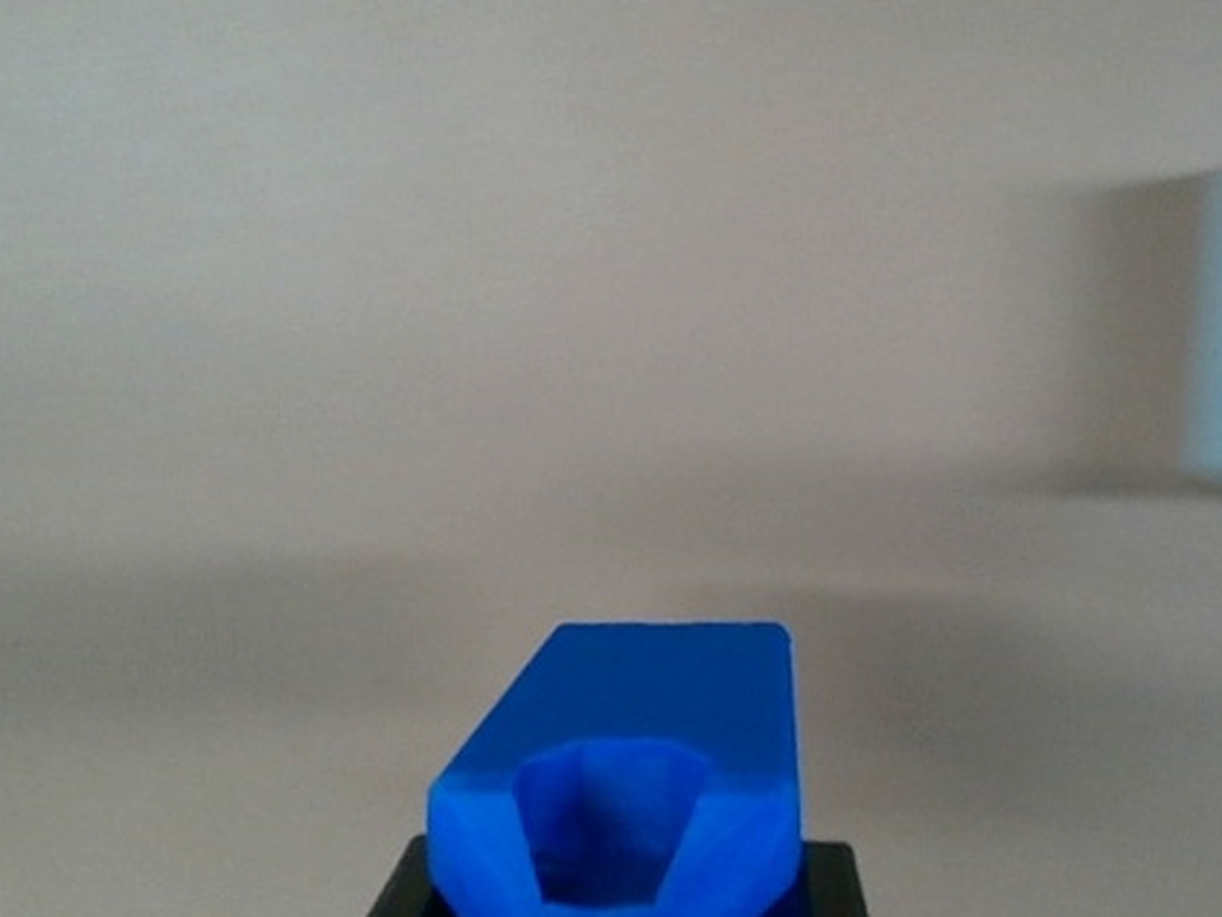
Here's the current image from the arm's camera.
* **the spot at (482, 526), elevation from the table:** 0.000 meters
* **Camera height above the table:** 0.337 meters
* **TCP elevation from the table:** 0.192 meters
